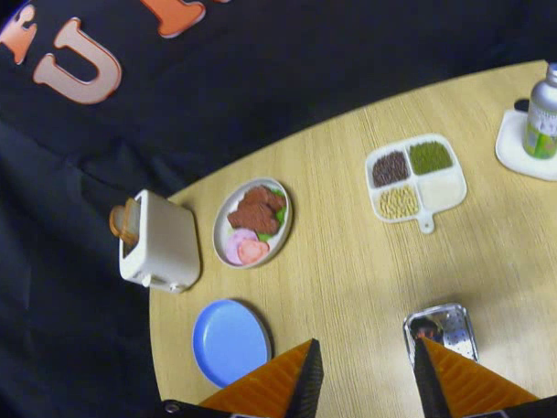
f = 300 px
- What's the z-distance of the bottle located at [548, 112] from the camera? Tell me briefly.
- Somewhere near 24 cm.
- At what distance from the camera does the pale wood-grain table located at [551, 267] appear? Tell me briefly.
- Roughly 26 cm from the viewpoint.
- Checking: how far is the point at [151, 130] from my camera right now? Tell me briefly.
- Maybe 71 cm.
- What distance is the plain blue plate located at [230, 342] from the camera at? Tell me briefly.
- Close to 52 cm.
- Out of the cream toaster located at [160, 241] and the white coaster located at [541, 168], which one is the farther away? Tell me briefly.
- It would be the cream toaster.
